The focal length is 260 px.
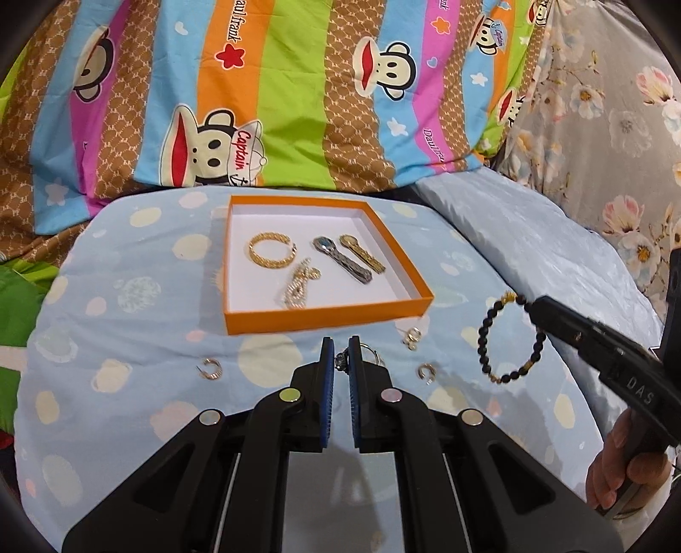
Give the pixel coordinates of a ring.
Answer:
(367, 352)

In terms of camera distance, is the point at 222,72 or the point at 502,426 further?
the point at 222,72

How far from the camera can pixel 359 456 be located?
0.526 ft

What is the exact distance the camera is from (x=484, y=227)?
45.2 cm

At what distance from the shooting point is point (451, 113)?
66.6 cm

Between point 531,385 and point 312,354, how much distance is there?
264 mm

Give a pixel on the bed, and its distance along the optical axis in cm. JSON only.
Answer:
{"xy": [141, 383], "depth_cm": 15.1}

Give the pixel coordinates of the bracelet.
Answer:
[509,336]

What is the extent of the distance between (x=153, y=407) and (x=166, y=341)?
62 millimetres

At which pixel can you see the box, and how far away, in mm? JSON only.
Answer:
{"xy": [328, 317], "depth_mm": 228}

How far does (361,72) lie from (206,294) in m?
0.606

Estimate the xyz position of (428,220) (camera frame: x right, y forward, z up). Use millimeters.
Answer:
(172, 484, 109)

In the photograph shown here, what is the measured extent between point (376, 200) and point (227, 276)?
0.339 metres

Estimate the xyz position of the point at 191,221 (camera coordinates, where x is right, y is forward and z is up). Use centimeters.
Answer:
(-20.2, 31.0, 7.5)

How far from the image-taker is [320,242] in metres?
0.327

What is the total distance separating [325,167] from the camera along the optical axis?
20.80 inches

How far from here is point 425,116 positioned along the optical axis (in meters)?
0.623

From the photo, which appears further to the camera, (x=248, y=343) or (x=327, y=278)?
(x=327, y=278)

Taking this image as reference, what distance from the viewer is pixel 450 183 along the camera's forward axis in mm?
584

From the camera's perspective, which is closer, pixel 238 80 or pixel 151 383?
pixel 151 383

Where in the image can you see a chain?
[300,283]

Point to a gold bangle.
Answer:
(270, 249)

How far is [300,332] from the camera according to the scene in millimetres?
230
